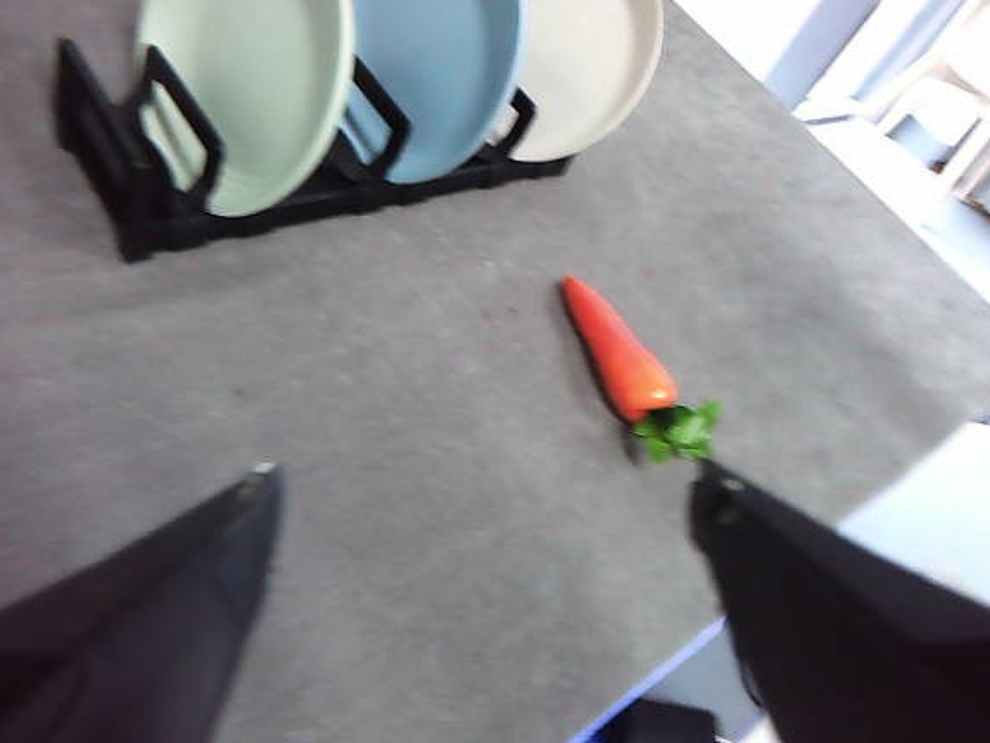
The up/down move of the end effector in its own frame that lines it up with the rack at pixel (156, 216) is 3 centimetres down.
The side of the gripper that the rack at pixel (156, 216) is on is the left.
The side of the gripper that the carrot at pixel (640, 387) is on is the right.
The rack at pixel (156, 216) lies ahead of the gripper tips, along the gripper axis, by 36 centimetres.
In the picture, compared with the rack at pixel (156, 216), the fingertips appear lower.
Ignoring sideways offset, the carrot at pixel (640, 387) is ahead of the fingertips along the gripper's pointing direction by 38 centimetres.
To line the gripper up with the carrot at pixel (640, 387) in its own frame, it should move 10 centimetres right and 16 centimetres down.
